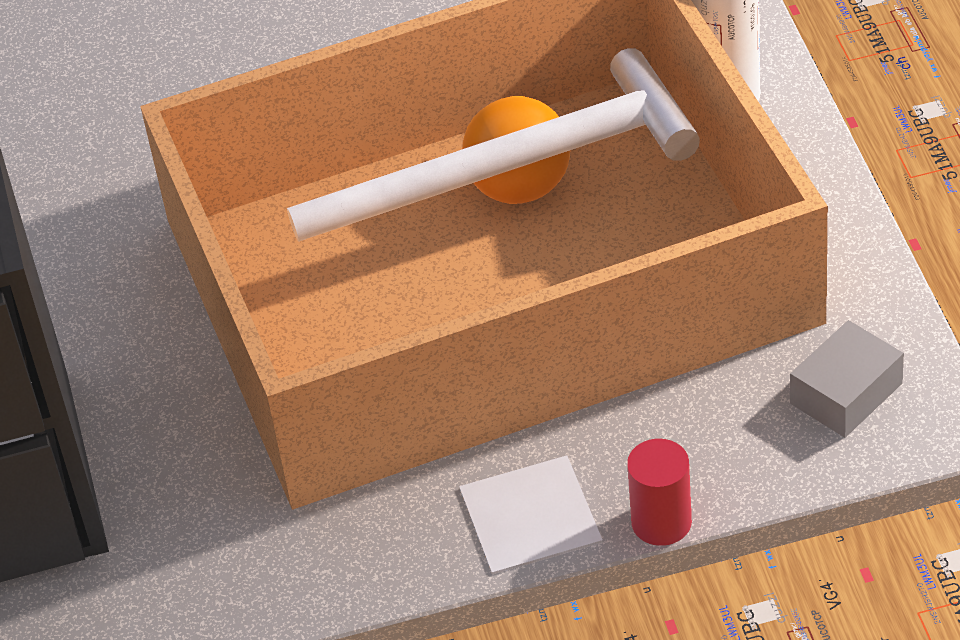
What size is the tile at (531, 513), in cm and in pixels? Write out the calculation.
Physical size ≈ 7.7 cm
Edge pixels: (475, 530), (584, 498)
Apparent size = sqrt((584 - 475)^2 + (530 - 498)^2) = 114 px
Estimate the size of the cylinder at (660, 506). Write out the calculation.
Physical size ≈ 7.4 cm
Edge pixels: (656, 439), (663, 545)
Apparent size = sqrt((663 - 656)^2 + (545 - 439)^2) = 106 px
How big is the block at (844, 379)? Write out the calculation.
Physical size ≈ 7.2 cm
Edge pixels: (808, 414), (884, 342)
Apparent size = sqrt((884 - 808)^2 + (414 - 342)^2) = 105 px
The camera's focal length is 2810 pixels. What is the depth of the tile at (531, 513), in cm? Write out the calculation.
Depth = focal length * physical size / apparent size = 2810 * 7.7 / 114 = 189.8 cm
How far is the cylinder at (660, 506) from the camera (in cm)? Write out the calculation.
Depth = focal length * physical size / apparent size = 2810 * 7.4 / 106 = 196.2 cm
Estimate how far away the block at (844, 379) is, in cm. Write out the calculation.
Depth = focal length * physical size / apparent size = 2810 * 7.2 / 105 = 192.7 cm
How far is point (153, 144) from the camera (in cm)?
201.8
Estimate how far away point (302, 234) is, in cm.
198.5
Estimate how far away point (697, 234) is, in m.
2.051
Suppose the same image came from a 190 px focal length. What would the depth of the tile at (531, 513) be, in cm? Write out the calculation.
Depth = focal length * physical size / apparent size = 190 * 7.7 / 114 = 12.8 cm
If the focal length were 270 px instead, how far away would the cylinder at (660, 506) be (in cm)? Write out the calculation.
Depth = focal length * physical size / apparent size = 270 * 7.4 / 106 = 18.8 cm
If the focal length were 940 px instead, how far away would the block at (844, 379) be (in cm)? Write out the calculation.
Depth = focal length * physical size / apparent size = 940 * 7.2 / 105 = 64.5 cm
